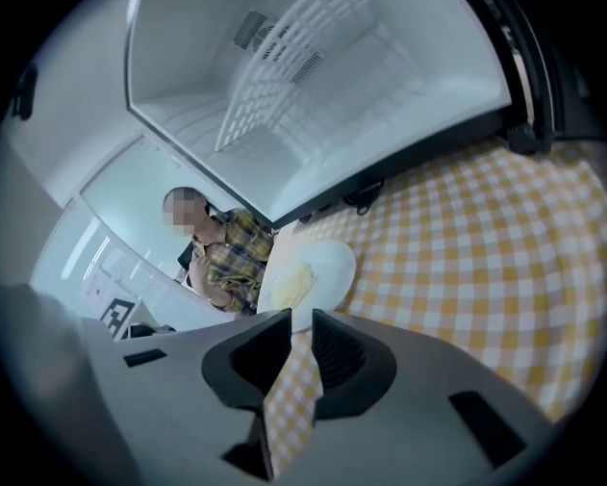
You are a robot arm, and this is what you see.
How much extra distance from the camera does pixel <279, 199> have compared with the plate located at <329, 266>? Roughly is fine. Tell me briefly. That's about 11 cm.
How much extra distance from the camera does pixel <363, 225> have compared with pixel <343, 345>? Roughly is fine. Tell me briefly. That's about 10 cm.
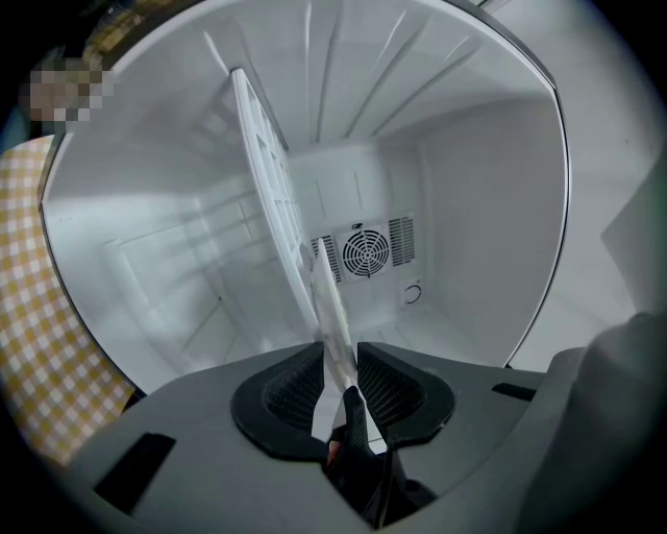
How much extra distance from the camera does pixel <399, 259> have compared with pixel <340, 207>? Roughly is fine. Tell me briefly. That's about 5 cm.
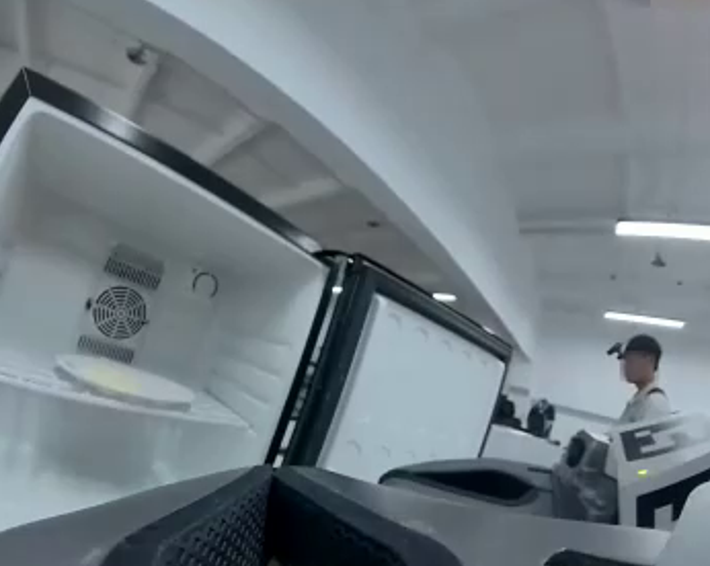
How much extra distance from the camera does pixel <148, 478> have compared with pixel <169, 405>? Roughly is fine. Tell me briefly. That's about 6 cm.
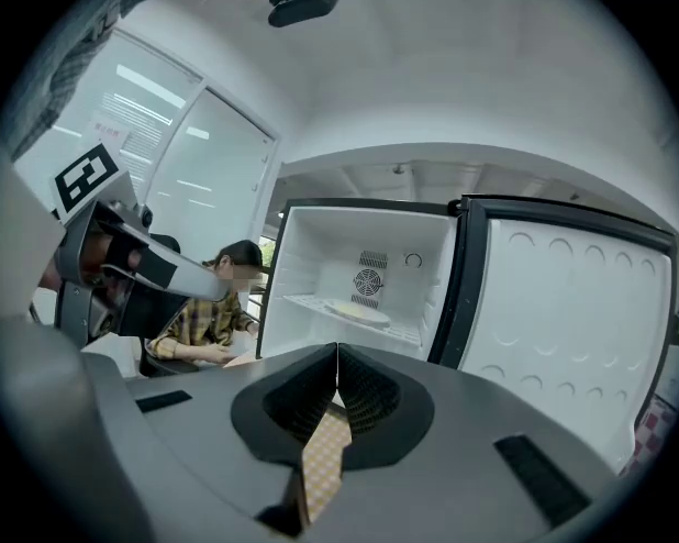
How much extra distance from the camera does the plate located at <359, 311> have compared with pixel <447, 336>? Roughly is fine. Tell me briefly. That's about 20 cm.
